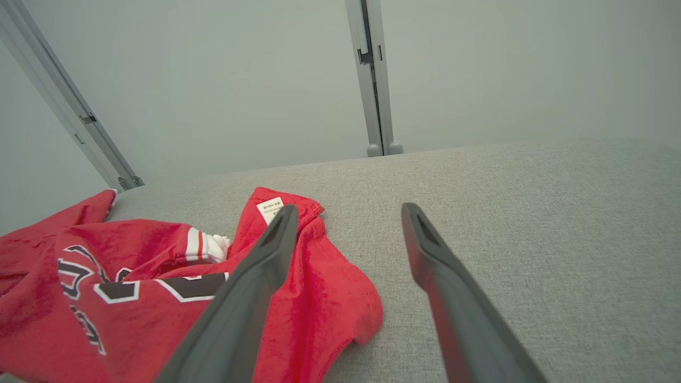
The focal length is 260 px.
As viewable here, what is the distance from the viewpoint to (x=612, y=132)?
0.657m

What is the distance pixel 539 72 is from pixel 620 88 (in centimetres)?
20.3

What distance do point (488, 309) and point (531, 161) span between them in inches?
14.35

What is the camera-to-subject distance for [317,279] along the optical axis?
0.220 meters

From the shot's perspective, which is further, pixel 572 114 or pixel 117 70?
pixel 117 70

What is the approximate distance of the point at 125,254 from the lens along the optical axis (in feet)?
0.767

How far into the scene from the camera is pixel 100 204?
449 mm

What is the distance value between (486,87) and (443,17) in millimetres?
202

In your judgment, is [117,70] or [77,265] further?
[117,70]

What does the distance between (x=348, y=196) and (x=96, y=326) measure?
26.8 cm

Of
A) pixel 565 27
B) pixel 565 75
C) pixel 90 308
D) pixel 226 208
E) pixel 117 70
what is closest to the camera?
pixel 90 308

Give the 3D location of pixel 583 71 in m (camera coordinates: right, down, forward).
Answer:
(0.577, -0.283, 0.599)

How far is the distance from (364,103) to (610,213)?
600mm

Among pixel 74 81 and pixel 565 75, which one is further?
pixel 74 81

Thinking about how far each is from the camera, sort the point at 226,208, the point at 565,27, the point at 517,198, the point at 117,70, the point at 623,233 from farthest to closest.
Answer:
1. the point at 117,70
2. the point at 565,27
3. the point at 226,208
4. the point at 517,198
5. the point at 623,233

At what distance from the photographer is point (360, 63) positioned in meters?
0.689

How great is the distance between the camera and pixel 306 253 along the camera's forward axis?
255 mm

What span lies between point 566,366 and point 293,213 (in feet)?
0.654

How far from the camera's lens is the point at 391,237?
10.75 inches

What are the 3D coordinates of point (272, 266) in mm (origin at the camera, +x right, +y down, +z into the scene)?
(-21, 24, 81)

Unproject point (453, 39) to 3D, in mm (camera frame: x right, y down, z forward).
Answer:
(269, -359, 616)

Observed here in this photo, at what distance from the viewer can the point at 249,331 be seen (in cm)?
6.4

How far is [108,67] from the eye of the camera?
0.806 meters
